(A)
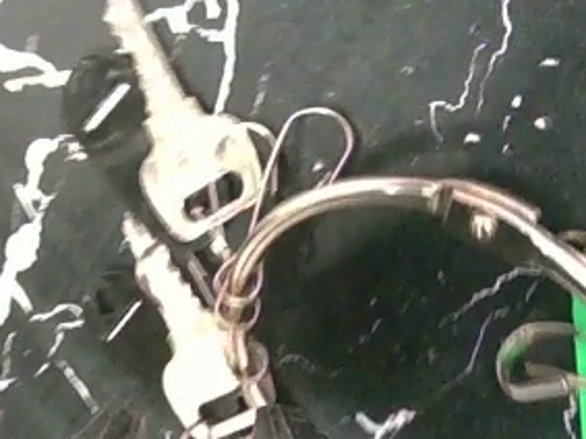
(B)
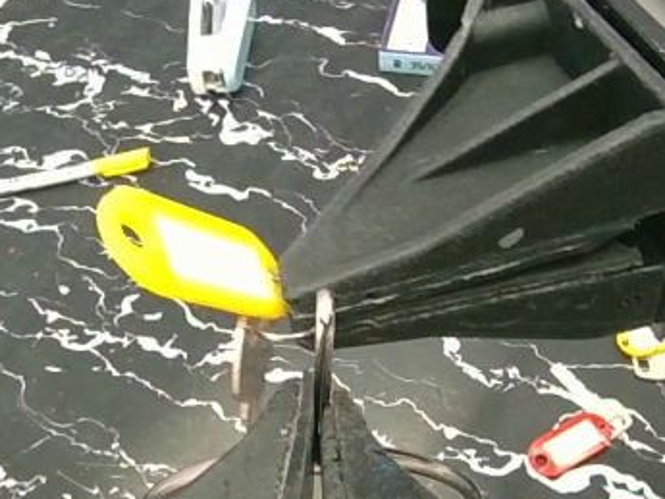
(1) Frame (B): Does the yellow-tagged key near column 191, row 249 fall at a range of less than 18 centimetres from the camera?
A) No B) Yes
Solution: B
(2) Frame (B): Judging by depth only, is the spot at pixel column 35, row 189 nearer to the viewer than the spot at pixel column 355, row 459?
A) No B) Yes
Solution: A
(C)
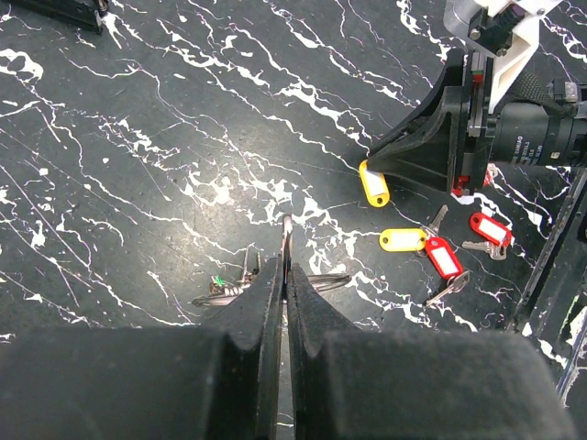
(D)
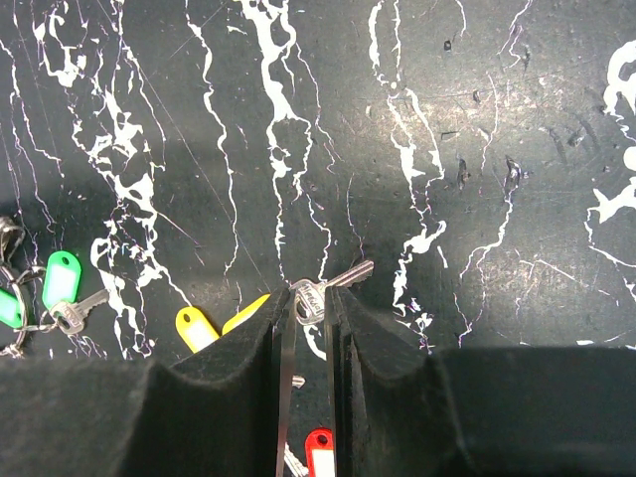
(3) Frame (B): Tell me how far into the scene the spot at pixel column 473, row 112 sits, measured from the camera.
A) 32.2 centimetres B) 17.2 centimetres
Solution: B
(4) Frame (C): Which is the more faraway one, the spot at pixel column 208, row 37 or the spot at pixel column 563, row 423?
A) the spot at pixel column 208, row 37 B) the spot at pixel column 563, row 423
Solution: A
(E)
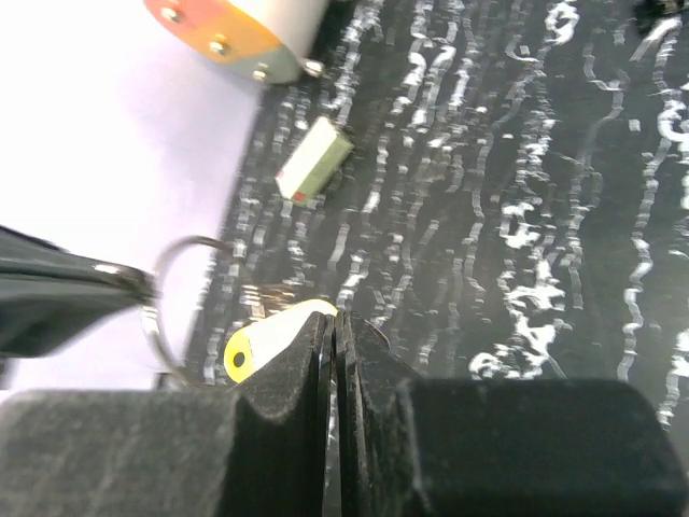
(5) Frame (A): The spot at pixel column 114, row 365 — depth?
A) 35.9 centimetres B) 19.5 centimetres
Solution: B
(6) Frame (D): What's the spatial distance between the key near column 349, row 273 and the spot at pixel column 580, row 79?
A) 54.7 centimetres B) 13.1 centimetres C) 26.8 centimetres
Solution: B
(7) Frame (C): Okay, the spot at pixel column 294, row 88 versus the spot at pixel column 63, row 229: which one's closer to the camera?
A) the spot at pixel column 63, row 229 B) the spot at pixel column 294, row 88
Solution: A
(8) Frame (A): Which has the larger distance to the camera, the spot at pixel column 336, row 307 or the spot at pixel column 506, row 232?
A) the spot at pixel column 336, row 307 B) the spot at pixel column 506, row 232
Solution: A
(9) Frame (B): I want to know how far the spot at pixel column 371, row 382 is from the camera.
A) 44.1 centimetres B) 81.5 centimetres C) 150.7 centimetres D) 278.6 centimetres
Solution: A
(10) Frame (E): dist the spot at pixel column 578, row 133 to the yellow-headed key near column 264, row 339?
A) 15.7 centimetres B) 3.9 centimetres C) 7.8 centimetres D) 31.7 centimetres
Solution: D
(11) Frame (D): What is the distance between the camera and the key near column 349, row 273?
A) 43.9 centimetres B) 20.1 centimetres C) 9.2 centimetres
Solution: B
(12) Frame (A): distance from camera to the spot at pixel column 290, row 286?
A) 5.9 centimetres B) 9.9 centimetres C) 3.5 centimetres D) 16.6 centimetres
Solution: D
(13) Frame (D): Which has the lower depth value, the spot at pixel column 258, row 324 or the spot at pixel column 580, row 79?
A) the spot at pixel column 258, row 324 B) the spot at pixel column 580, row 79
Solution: A
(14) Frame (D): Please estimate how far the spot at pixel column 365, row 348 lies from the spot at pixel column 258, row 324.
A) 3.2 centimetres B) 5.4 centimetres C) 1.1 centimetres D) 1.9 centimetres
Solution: A
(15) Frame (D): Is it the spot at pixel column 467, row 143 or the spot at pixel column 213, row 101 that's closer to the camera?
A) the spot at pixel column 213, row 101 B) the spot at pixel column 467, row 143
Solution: B
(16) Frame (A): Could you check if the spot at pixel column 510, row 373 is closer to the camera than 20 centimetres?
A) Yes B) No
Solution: A
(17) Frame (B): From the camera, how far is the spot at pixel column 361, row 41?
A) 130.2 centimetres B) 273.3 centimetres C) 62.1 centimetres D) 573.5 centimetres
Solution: C
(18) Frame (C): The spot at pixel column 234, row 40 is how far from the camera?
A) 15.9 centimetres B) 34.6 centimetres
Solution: B
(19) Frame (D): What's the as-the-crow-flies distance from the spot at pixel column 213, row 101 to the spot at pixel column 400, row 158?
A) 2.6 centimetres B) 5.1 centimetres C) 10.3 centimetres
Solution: C
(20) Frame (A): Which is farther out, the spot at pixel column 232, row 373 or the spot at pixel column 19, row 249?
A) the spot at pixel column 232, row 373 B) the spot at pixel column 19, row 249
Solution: B
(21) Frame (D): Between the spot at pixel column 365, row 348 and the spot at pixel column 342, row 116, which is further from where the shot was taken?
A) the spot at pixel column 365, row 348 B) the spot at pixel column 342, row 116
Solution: B
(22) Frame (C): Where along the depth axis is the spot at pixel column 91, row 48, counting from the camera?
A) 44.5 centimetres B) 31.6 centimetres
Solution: B
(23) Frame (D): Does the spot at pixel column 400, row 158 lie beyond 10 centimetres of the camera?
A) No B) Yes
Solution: B
